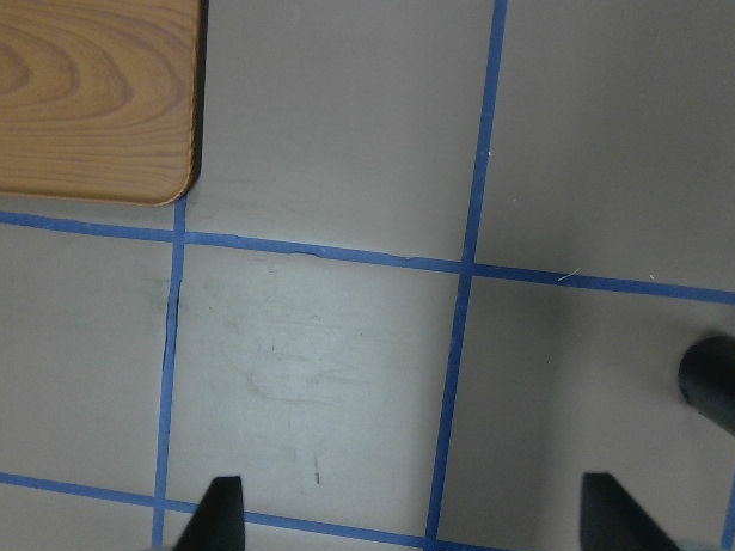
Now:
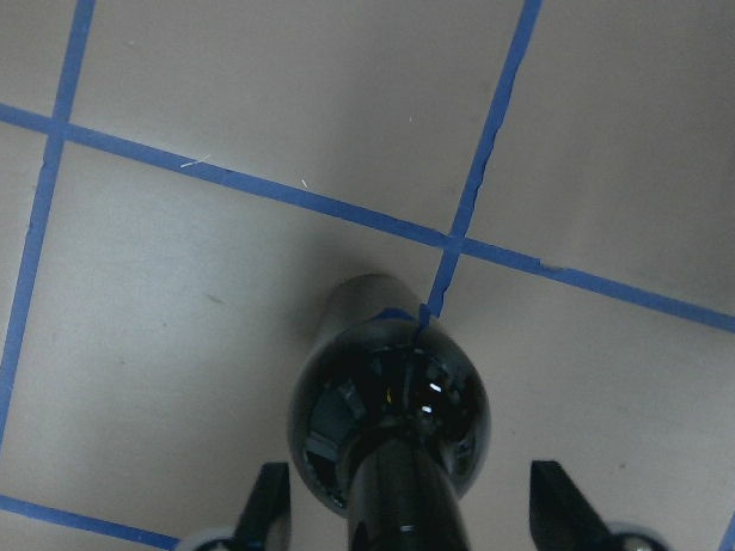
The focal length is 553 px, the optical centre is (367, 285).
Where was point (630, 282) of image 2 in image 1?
out of view
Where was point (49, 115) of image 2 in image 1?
[459, 260]
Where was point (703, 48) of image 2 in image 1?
out of view
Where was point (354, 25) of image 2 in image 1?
[676, 158]
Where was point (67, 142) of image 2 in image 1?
[474, 277]
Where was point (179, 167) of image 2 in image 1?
[556, 281]
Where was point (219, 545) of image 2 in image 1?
on the gripper
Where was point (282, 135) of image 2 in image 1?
[631, 245]
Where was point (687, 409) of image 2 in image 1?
out of view
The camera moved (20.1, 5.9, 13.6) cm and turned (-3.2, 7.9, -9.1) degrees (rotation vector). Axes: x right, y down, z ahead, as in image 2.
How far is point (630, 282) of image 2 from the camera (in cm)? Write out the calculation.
Match in image 1: out of view, so can't triangulate
Estimated depth ≈ 34.4 cm
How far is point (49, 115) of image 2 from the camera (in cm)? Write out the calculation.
Match in image 1: (459, 260)
Lens distortion: small
Corrected for the turn = (459, 260) rotated by (3.2, -7.9, 9.1) degrees = (388, 238)
Disparity in x = 388 − 49 = 339 px
Pixels from centre = 388 − 367 = 21 px
Depth = (focal length × move right − pixels from centre × move ahead) ÷ disparity = (553 × 20.1 − 21 × 13.6) ÷ 339 = (11115.3 − 285.6) ÷ 339 = 10829.7 ÷ 339 = 31.9 cm
